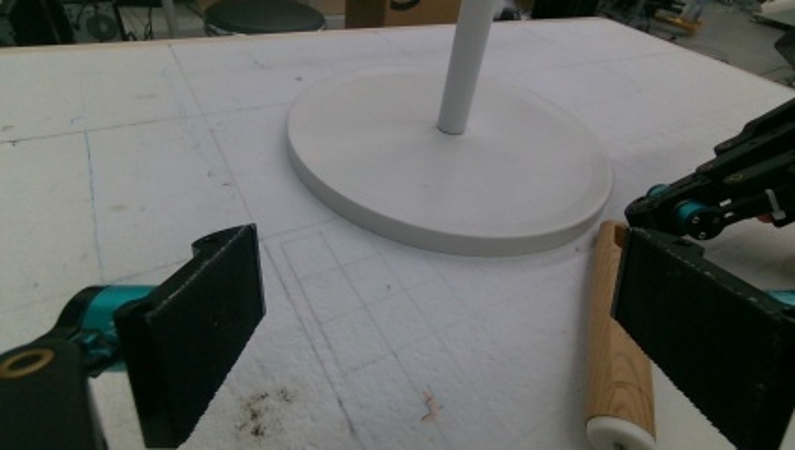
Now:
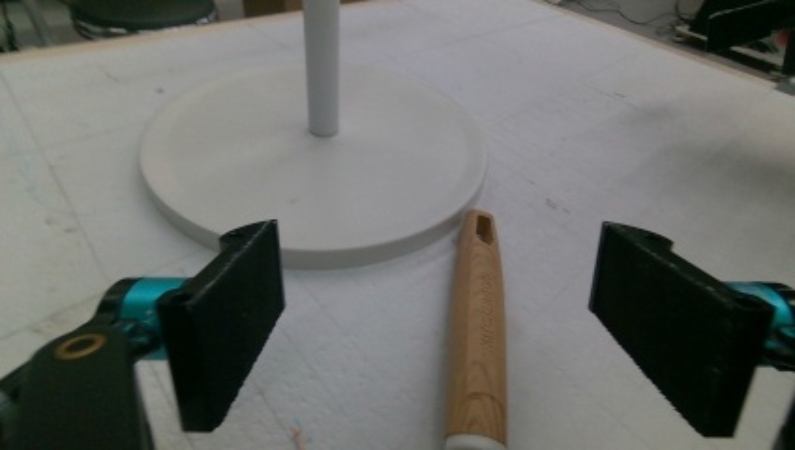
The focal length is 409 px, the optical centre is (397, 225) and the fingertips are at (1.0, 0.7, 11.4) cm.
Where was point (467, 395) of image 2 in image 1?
[612, 382]
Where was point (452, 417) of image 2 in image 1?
[596, 401]
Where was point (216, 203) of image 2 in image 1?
[355, 178]
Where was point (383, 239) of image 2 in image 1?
[512, 234]
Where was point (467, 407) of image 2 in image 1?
[613, 394]
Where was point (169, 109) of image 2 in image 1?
[310, 95]
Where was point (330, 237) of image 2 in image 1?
[462, 224]
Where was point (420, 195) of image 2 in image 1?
[547, 200]
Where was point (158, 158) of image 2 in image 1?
[302, 133]
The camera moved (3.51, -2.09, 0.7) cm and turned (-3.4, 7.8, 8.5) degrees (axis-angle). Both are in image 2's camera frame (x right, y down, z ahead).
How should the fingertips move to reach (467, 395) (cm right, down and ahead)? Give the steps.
Same point in image 1: (612, 382)
Lens distortion: small
Corrected for the turn = (612, 382) rotated by (3.4, -7.8, -8.5) degrees = (559, 320)
Parallax in x = 559 - 467 = 92 px
Pixels from centre = 559 - 397 = 162 px
Depth = (focal length * move right - pixels from centre * move ahead) / parallax = (409 * 3.51 - 162 * 0.7) / 92 = (1435.59 - 113.4) / 92 = 1322.19 / 92 = 14.4 cm
Right of the camera = (x - centre x) * depth / focal length = (467 - 397) * 14.4 / 409 = 2.5 cm
Down from the camera = (y - centre y) * depth / focal length = (395 - 225) * 14.4 / 409 = 6.0 cm
From the fingertips = (right, down, depth) - fingertips = (2.5, 6.0, 14.4) - (1.0, 0.7, 11.4) = (1.5, 5.3, 3.0) cm
Between the fingers? no
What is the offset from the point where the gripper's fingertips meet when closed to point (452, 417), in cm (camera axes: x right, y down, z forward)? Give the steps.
Same point in image 1: (596, 401)
Lens distortion: small
Corrected for the turn = (596, 401) rotated by (3.4, -7.8, -8.5) degrees = (548, 339)
Parallax in x = 548 - 452 = 96 px
Pixels from centre = 548 - 397 = 151 px
Depth = (focal length * move right - pixels from centre * move ahead) / parallax = (409 * 3.51 - 151 * 0.7) / 96 = (1435.59 - 105.7) / 96 = 1329.89 / 96 = 13.9 cm
Right of the camera = (x - centre x) * depth / focal length = (452 - 397) * 13.9 / 409 = 1.9 cm
Down from the camera = (y - centre y) * depth / focal length = (417 - 225) * 13.9 / 409 = 6.5 cm
From the fingertips = (right, down, depth) - fingertips = (1.9, 6.5, 13.9) - (1.0, 0.7, 11.4) = (0.9, 5.8, 2.5) cm
Between the fingers? no
